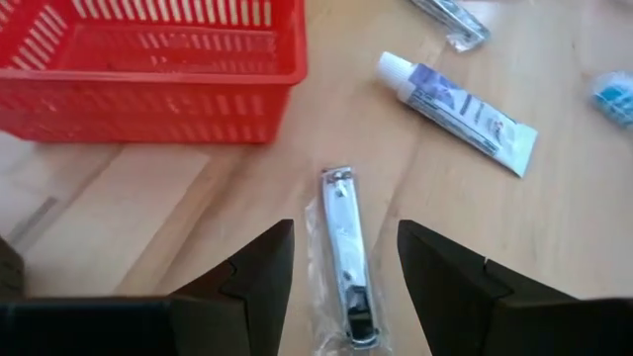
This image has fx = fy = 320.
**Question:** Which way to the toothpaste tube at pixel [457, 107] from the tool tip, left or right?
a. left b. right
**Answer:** b

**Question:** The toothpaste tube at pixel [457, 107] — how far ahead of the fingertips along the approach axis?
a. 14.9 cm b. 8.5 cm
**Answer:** b

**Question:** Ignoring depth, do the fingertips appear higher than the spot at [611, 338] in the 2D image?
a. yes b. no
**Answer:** a

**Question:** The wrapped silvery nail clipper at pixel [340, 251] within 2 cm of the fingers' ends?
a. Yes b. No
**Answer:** b

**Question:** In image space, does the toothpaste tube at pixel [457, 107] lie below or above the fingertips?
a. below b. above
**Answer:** b

